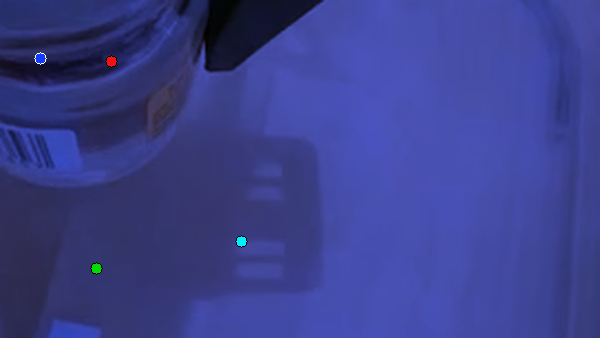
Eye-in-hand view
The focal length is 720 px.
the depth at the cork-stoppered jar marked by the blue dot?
71 mm
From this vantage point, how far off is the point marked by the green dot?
128 mm
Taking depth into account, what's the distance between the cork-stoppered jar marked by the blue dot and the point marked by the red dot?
8 mm
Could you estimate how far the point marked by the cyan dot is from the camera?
138 mm
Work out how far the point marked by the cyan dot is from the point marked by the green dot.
28 mm
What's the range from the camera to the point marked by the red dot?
76 mm
